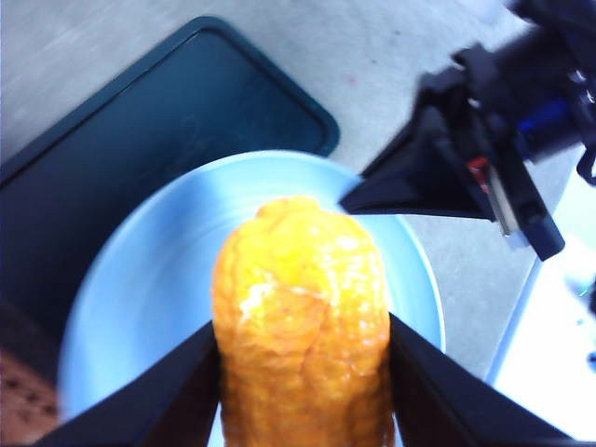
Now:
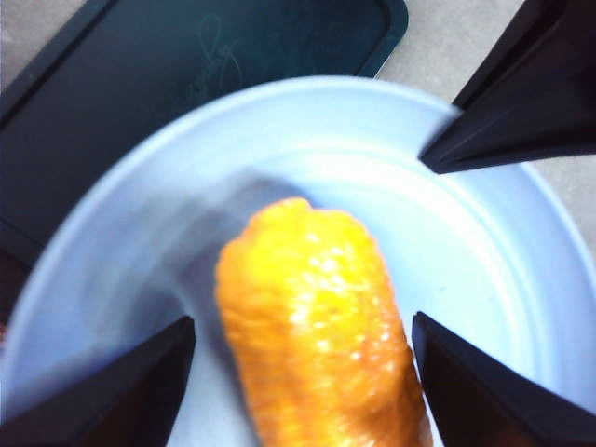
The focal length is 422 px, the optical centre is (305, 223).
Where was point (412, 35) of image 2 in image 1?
[342, 149]
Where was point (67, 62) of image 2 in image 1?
[71, 138]
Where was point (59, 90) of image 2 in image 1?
[61, 159]
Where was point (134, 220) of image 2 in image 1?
[143, 256]
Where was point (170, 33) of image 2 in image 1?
[159, 126]
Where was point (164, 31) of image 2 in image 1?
[154, 124]
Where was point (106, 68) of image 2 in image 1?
[103, 146]
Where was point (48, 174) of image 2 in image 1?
[42, 224]
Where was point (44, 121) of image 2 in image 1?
[44, 182]
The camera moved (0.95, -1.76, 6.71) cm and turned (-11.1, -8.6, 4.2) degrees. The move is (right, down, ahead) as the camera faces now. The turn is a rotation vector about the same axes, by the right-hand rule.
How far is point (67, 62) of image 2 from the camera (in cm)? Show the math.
Match in image 1: (71, 138)
Lens distortion: small
With the camera's turn undone = (71, 138) rotated by (11.1, 8.6, -4.2) degrees = (130, 73)
Disparity in x = 130 − 67 = 63 px
Pixels from centre = 130 − 305 = -175 px
Depth = (focal length × move right − pixels from centre × move ahead) / disparity = (422 × 0.95 − (-175) × 6.71) / 63 = (400.9 − (-1174.25)) / 63 = 1575.15 / 63 = 25.0 cm
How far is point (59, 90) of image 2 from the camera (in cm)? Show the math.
Match in image 1: (61, 159)
Lens distortion: small
With the camera's turn undone = (61, 159) rotated by (11.1, 8.6, -4.2) degrees = (124, 95)
Disparity in x = 124 − 59 = 65 px
Pixels from centre = 124 − 305 = -181 px
Depth = (focal length × move right − pixels from centre × move ahead) / disparity = (422 × 0.95 − (-181) × 6.71) / 65 = (400.9 − (-1214.51)) / 65 = 1615.41 / 65 = 24.9 cm
